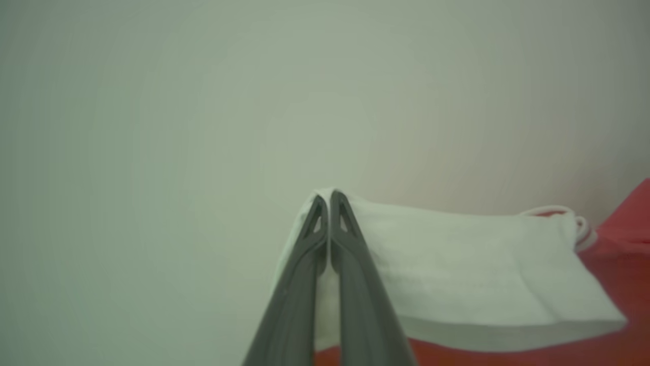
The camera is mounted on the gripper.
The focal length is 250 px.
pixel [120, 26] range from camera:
0.25 meters
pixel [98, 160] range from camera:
0.25 meters
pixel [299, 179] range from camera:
0.31 meters
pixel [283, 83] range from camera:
0.29 meters
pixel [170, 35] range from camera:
0.26 meters
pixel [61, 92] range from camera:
0.24 meters
